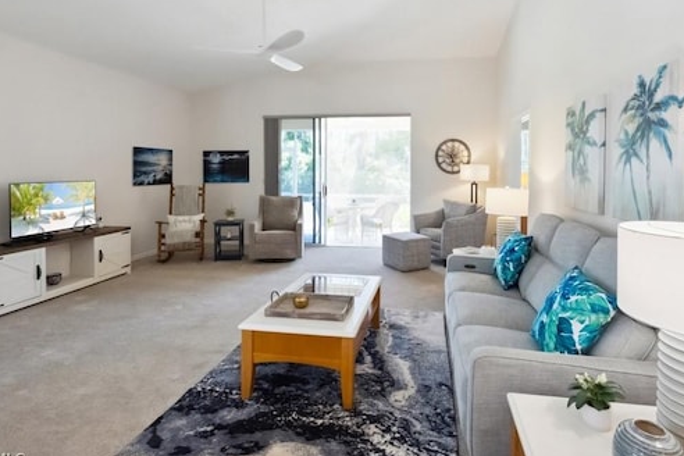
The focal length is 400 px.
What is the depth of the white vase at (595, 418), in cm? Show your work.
Edges: (579, 415), (612, 415)
True size ≈ 9.9 cm
Size in pixels = 612 − 579 = 33 px
Distance from the camera = focal length × true size ÷ size in pixels = 400 × 9.9 ÷ 33 = 120.0 cm
